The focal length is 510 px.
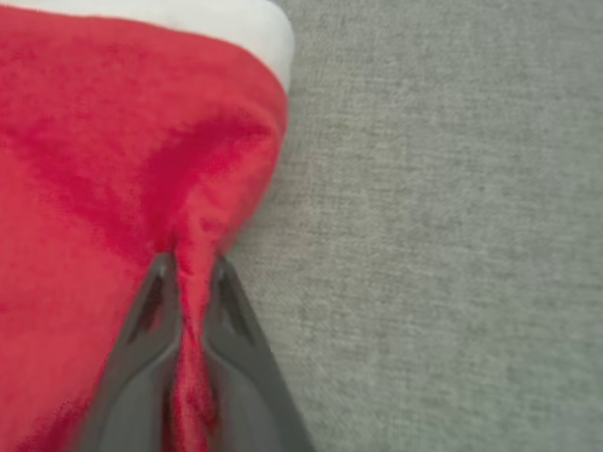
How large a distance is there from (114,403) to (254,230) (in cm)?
5.4

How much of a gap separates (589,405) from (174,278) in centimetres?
7.2

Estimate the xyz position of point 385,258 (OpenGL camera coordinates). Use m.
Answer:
(0.016, -0.006, -0.109)

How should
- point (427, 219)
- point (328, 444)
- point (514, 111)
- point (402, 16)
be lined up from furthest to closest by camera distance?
1. point (402, 16)
2. point (514, 111)
3. point (427, 219)
4. point (328, 444)

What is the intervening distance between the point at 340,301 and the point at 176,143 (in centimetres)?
4.5

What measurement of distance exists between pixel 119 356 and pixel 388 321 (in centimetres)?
5.1

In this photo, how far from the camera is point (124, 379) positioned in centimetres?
6.9

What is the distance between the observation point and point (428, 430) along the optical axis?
0.300 ft

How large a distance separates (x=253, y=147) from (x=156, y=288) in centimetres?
3.5

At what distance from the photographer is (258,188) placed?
0.10 metres

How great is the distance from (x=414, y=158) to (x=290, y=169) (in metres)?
0.03

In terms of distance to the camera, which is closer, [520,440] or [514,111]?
[520,440]

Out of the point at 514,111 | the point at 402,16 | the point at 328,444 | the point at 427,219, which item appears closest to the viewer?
the point at 328,444

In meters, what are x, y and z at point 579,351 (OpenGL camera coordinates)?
(0.047, -0.022, -0.102)

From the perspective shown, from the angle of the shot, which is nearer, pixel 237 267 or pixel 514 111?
pixel 237 267

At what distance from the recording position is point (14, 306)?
0.09 meters

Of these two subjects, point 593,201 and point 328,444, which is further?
point 593,201

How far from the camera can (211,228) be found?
0.318ft

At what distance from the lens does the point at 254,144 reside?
0.340ft

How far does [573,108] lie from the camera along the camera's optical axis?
0.14 metres

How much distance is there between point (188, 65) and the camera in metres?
0.10

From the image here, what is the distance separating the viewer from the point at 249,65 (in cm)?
10.7

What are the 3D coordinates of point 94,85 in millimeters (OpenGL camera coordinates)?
(-44, 31, -103)
